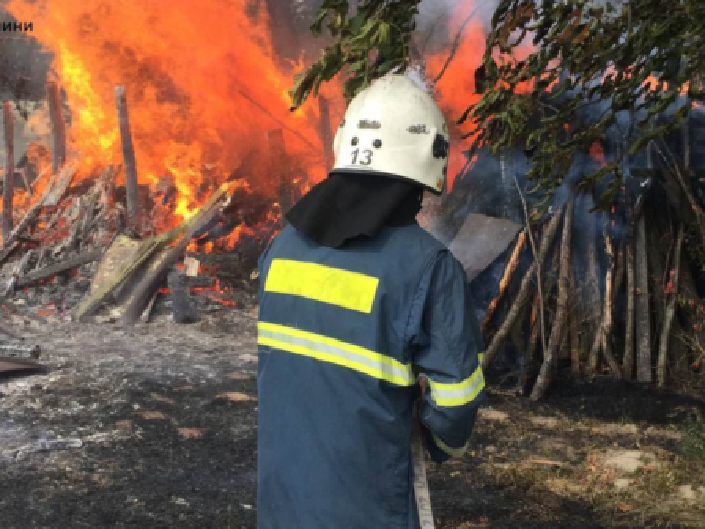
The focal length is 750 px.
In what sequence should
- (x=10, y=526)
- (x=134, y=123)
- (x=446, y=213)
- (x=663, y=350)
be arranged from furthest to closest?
(x=134, y=123)
(x=446, y=213)
(x=663, y=350)
(x=10, y=526)

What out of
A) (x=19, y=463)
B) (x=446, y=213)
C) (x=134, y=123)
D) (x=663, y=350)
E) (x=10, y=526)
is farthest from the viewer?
(x=134, y=123)

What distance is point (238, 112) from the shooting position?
13.3m

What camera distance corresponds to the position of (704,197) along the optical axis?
7710 millimetres

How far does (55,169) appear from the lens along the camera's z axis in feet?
45.9

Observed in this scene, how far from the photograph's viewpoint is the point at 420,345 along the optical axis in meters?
2.22

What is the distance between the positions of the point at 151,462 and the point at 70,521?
1084 millimetres

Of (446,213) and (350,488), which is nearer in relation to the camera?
(350,488)

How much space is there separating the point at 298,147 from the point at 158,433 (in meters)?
7.58

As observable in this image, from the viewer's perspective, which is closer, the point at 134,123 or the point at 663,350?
the point at 663,350

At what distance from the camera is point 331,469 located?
225cm

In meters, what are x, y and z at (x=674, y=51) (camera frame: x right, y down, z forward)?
(1.51, -1.00, 3.47)

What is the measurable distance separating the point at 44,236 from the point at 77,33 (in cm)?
381

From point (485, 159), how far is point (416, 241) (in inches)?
271

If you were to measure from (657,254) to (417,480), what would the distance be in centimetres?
623

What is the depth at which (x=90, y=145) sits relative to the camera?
45.8ft

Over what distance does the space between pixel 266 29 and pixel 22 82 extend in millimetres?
5010

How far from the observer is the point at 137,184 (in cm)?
1293

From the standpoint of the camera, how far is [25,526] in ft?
15.0

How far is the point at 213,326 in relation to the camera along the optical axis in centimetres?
1029

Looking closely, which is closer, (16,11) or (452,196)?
(452,196)

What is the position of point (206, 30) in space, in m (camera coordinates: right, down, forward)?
(-2.59, -4.16, 13.37)

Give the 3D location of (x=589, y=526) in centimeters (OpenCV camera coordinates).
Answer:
(149, 165, 468)
